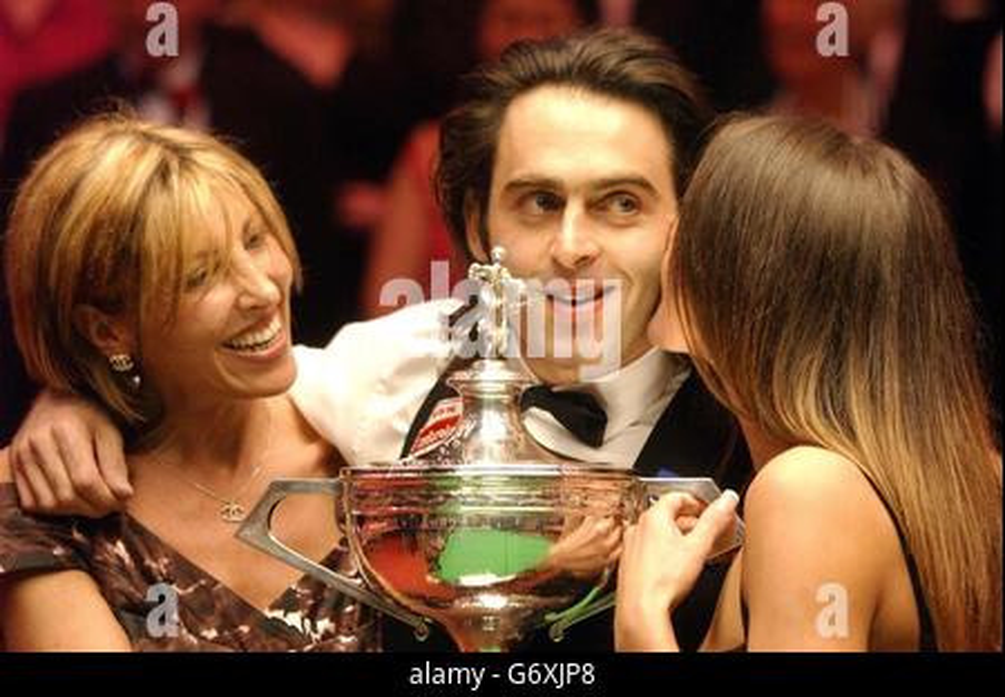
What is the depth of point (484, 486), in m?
5.548
